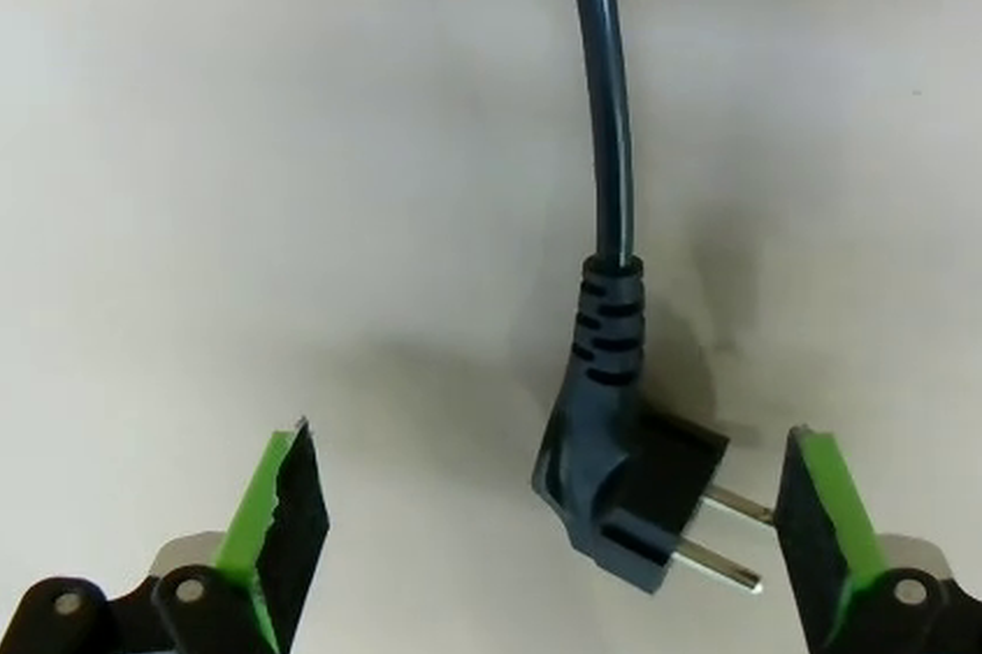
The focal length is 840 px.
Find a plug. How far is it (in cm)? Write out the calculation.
Position in the image: (623, 469)
Edges: (538, 495), (685, 419)
Size in the image = √((685 - 538)² + (495 - 419)²) = 165 px
Actual size ≈ 3.3 cm
Distance = focal length × actual size / size in the image = 840 × 3.3 / 165 = 16.8 cm
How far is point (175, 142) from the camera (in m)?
0.19
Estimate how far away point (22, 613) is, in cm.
8.5
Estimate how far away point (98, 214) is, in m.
0.20
